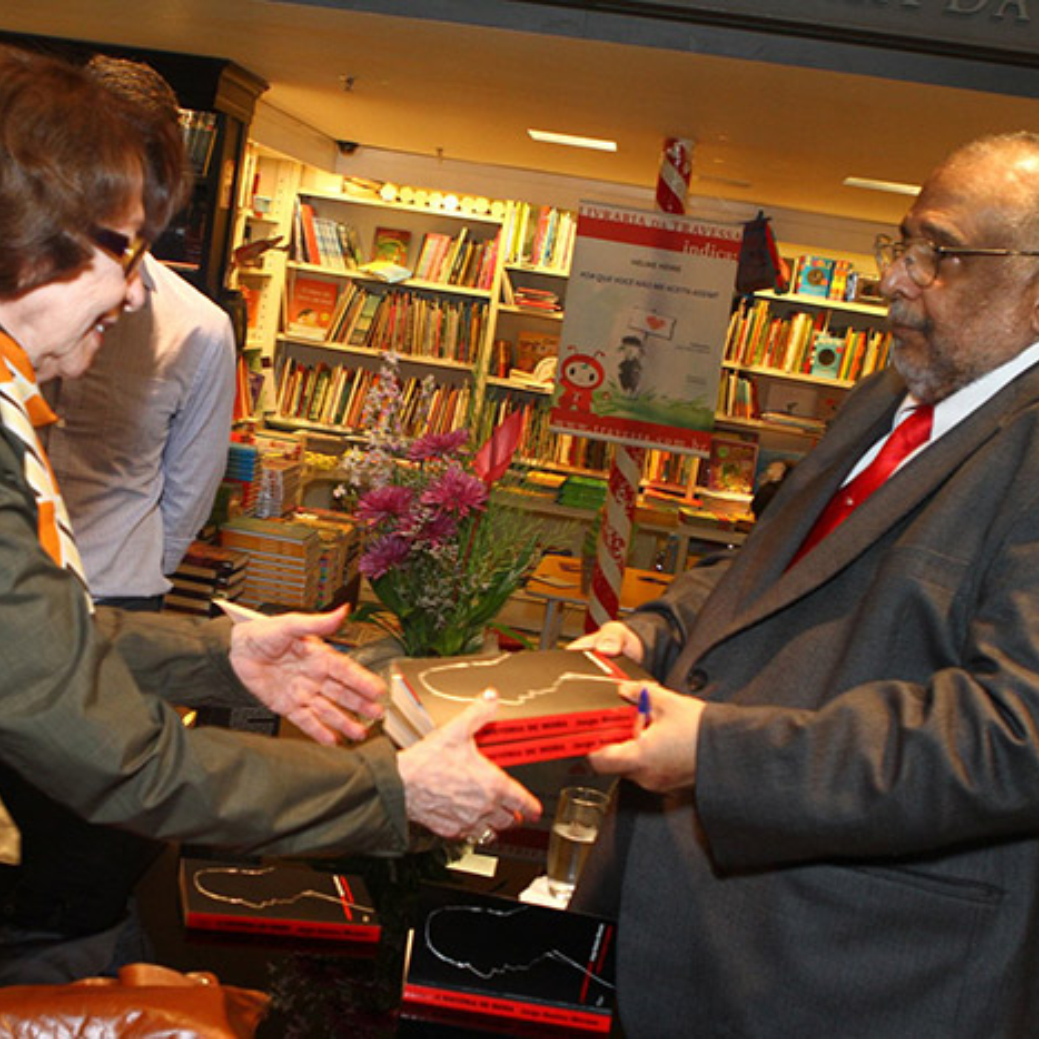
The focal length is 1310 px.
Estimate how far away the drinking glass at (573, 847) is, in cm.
222.9
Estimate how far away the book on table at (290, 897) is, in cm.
190.7
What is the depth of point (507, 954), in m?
1.751
